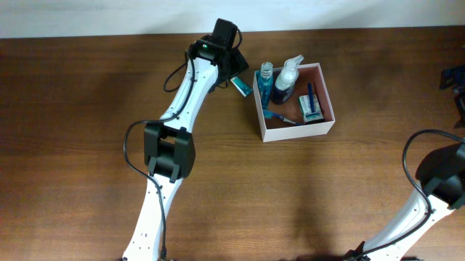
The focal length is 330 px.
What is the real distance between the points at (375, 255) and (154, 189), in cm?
46.4
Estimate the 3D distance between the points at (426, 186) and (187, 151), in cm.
43.2
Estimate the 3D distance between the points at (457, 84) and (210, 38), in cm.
55.3
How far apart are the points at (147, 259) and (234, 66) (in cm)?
52.5
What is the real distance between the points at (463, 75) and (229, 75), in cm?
53.9
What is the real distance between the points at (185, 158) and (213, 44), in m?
0.26
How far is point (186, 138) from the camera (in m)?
0.62
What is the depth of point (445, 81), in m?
0.77
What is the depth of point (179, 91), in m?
0.67
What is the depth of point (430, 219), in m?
0.60
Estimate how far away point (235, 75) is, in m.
0.91
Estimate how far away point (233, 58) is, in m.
0.90
